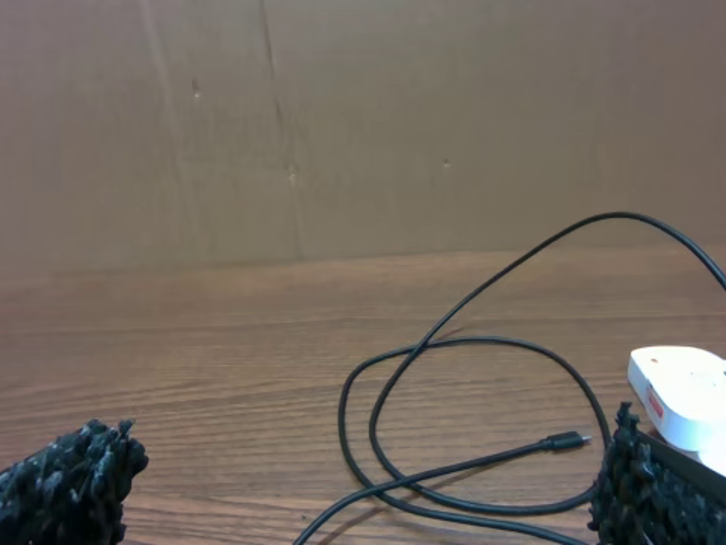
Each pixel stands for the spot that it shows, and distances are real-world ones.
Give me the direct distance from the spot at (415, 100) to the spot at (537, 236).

225mm

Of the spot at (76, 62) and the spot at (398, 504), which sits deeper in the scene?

The spot at (76, 62)

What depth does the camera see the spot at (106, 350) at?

509mm

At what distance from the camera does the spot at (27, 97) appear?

617mm

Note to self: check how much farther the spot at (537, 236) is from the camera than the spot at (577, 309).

134mm

